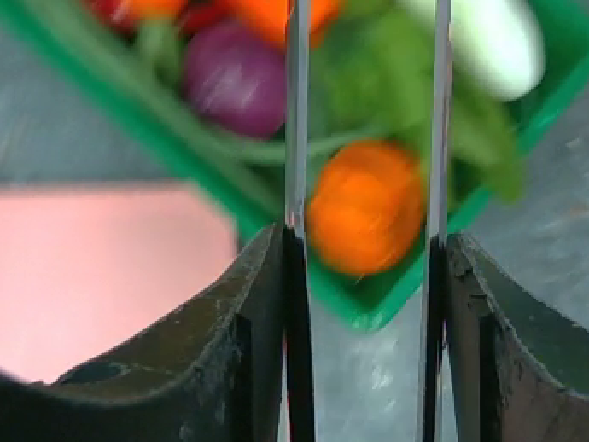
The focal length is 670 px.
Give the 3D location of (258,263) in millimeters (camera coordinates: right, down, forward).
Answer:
(-6, 7, 123)

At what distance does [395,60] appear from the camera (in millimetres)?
353

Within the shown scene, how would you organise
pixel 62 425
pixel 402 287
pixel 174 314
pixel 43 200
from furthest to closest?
pixel 43 200 > pixel 402 287 > pixel 174 314 > pixel 62 425

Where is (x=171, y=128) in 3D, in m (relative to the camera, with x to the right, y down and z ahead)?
(-0.071, -0.055, 0.402)

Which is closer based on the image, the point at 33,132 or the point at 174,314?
the point at 174,314

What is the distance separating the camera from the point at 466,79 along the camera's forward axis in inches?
15.46

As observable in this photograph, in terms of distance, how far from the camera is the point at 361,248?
382mm

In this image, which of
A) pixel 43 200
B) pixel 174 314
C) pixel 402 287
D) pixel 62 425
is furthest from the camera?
pixel 43 200

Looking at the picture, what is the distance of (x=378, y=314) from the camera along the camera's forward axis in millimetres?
391

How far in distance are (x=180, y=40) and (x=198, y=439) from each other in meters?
0.38

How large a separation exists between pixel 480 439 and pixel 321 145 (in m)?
0.33

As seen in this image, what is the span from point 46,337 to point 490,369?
16.04 inches

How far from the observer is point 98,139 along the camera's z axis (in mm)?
458

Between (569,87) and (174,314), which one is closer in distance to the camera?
(174,314)

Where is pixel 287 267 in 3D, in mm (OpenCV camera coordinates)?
(-1, 9, 136)

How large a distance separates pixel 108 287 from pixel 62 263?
0.108 feet

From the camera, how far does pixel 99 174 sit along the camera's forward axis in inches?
17.96

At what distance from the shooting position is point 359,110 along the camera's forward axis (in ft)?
1.34

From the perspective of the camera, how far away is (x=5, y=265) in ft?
1.48

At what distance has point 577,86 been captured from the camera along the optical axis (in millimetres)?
400

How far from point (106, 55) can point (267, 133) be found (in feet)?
0.34

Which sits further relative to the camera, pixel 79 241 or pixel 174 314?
pixel 79 241

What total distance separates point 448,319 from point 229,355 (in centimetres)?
5.8
